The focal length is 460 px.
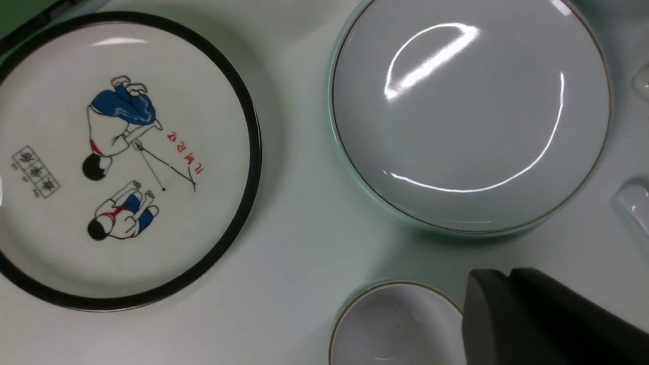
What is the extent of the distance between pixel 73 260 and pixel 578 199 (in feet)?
1.074

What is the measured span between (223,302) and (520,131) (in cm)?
22.2

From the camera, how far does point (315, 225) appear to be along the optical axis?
0.302 meters

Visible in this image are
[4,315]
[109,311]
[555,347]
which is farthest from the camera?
[4,315]

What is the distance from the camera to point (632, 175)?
303mm

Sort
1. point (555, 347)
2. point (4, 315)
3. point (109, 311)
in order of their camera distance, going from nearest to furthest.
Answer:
point (555, 347)
point (109, 311)
point (4, 315)

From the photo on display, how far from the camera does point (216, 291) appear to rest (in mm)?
297

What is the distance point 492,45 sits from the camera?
30.8cm

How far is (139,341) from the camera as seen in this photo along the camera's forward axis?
29.5 centimetres

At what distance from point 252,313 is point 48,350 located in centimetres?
13.3

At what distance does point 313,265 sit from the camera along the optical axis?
11.75 inches

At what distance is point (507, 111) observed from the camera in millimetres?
302

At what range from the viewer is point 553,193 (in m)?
0.289

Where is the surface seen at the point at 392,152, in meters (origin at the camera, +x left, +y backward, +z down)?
(-0.042, -0.294, -0.023)

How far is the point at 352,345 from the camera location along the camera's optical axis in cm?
29.2

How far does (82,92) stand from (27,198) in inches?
3.05

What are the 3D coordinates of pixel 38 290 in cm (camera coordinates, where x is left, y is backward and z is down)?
(17.2, -27.5, 6.1)

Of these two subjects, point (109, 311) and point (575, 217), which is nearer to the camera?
point (109, 311)

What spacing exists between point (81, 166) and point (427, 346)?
25.2cm

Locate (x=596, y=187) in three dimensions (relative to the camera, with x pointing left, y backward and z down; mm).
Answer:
(-177, -302, -1)

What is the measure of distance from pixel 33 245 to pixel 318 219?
181 mm

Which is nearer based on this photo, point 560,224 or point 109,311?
point 109,311

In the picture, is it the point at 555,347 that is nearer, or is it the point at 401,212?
the point at 555,347
